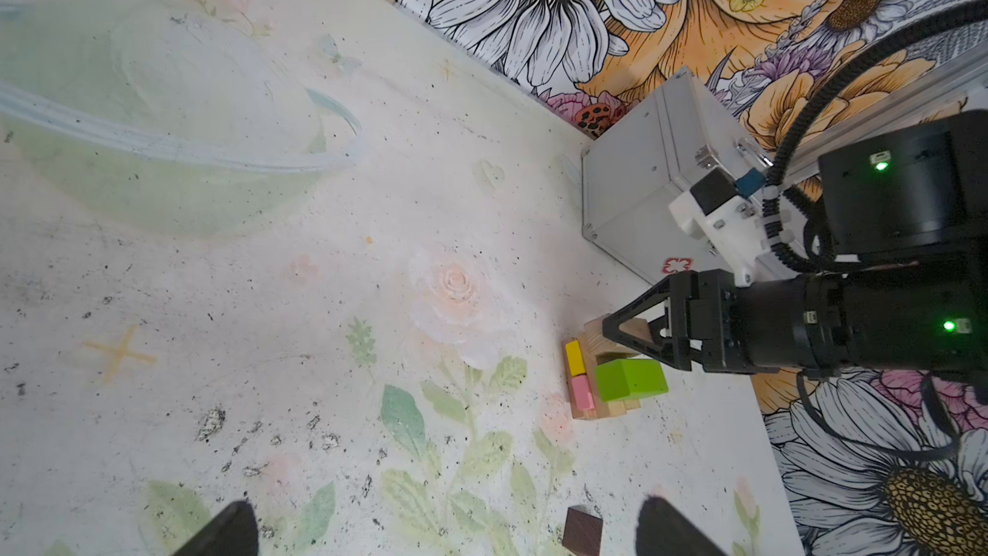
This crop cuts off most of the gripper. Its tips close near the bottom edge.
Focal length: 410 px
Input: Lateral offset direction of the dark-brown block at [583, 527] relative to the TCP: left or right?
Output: Right
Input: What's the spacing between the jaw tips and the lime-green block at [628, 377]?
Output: Approx. 294 mm
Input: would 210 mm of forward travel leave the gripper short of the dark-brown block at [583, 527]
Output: No
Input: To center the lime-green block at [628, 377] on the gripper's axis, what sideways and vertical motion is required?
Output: 154 mm right; 128 mm down
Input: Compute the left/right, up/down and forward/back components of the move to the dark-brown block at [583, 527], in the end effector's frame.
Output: 114 mm right; 230 mm down; 161 mm forward
